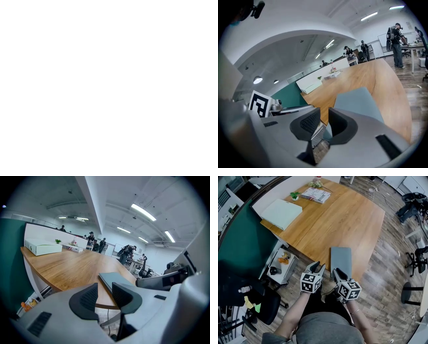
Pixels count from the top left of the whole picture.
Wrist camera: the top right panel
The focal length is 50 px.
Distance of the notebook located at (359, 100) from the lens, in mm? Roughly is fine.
155 mm
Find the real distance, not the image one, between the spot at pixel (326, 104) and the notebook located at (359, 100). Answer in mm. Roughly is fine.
161 mm
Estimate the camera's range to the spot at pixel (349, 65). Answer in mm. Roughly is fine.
1621 mm
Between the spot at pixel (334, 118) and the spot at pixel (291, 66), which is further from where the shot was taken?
the spot at pixel (291, 66)
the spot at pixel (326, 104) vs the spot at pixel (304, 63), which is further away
the spot at pixel (304, 63)
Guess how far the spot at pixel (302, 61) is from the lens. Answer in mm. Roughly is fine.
5380 mm
